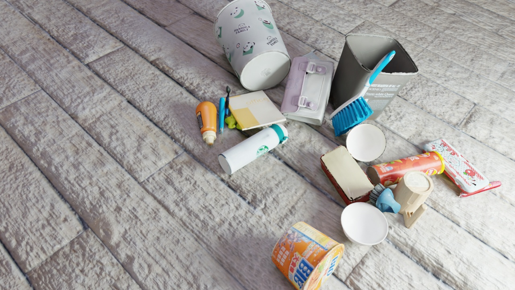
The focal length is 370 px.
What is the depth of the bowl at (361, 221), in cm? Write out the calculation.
Edges: (341, 223), (388, 223)
Physical span parallel to the image plane ~ 12.0 cm
Span in the image = 388 - 341 = 47 px
Distance from the camera = focal length * physical span / span in the image = 370 * 12.0 / 47 = 94.5 cm
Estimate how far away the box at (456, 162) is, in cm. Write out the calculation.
Edges: (430, 141), (480, 189)
Physical span parallel to the image plane ~ 20.5 cm
Span in the image = sqrt((480 - 430)**2 + (189 - 141)**2) = 69 px
Distance from the camera = focal length * physical span / span in the image = 370 * 20.5 / 69 = 109.9 cm
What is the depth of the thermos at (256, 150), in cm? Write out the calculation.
Edges: (221, 166), (285, 128)
Physical span parallel to the image plane ~ 22.3 cm
Span in the image = sqrt((285 - 221)**2 + (166 - 128)**2) = 74 px
Distance from the camera = focal length * physical span / span in the image = 370 * 22.3 / 74 = 111.5 cm
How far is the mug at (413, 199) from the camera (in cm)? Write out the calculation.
Edges: (409, 171), (409, 228)
Physical span parallel to the image plane ~ 15.3 cm
Span in the image = 228 - 171 = 57 px
Distance from the camera = focal length * physical span / span in the image = 370 * 15.3 / 57 = 99.3 cm
